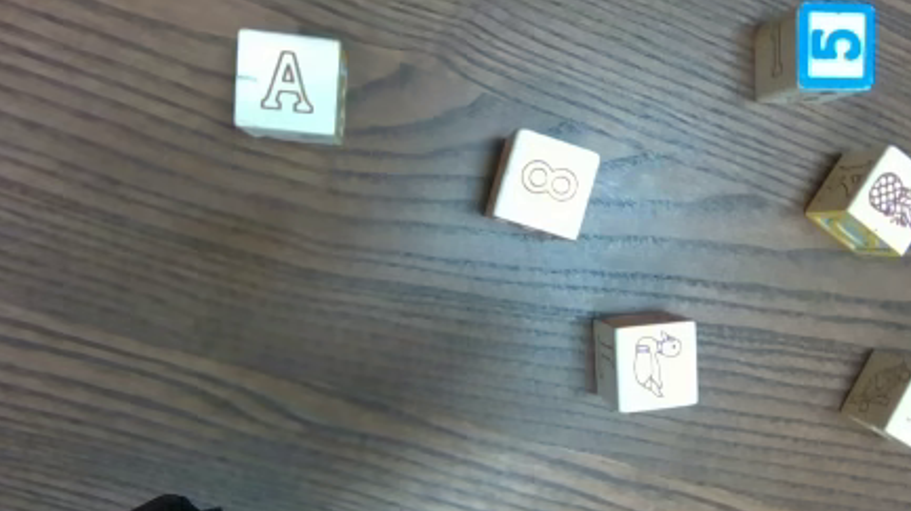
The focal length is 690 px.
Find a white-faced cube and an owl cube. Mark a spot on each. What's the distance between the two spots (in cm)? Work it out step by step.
White-faced cube: at (289, 66), depth ≈ 20.9 cm
Owl cube: at (878, 198), depth ≈ 25.0 cm
Gap across the image ≈ 20.4 cm
Depth gap = 25.0 − 20.9 = 4.1 cm
Straight-line distance = √(gap across the image² + depth gap²) = √(20.4² + 4.1²) = 20.8 cm
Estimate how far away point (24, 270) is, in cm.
22.7
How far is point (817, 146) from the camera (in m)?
0.277
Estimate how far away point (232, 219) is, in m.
0.238
